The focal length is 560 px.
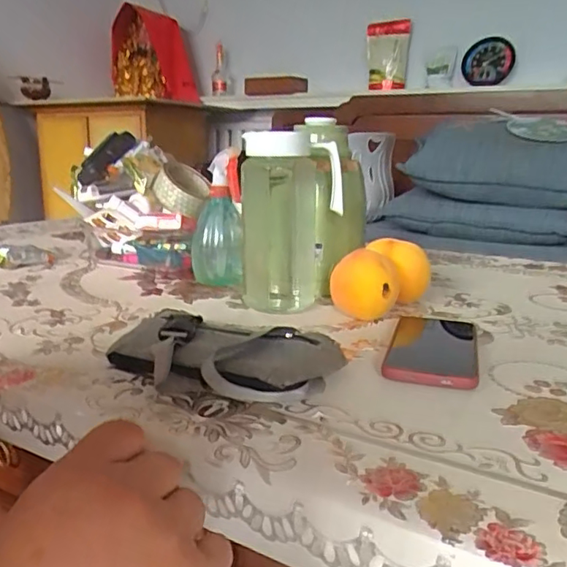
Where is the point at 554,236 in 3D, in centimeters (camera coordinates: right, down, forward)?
(71.6, -12.4, 148.4)

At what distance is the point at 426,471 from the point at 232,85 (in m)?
2.279

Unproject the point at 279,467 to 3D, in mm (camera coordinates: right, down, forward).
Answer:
(-3, 116, 350)

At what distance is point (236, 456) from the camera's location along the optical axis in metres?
0.360

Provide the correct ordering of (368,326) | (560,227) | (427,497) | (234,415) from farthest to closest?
1. (560,227)
2. (368,326)
3. (234,415)
4. (427,497)

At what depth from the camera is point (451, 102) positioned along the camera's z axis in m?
2.017

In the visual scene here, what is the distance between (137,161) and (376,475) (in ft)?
2.002

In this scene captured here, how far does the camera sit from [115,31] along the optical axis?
2457mm

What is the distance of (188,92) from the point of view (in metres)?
2.445

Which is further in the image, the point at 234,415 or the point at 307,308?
the point at 307,308

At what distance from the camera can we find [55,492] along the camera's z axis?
193 mm

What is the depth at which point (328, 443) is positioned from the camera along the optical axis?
377 millimetres

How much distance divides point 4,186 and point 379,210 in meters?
1.359

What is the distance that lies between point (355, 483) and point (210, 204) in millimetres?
503

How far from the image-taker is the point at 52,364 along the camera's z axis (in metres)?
0.502

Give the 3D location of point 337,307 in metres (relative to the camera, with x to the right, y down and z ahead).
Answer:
(0.063, 0.029, 0.659)

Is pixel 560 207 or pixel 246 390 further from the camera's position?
pixel 560 207

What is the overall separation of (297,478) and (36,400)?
23.0cm

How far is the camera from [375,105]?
2.170 m

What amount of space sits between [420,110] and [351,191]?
148.0cm

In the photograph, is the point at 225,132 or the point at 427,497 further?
the point at 225,132

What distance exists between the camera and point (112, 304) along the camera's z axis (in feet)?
2.225

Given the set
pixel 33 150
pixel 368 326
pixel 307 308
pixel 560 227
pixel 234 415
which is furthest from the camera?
pixel 33 150
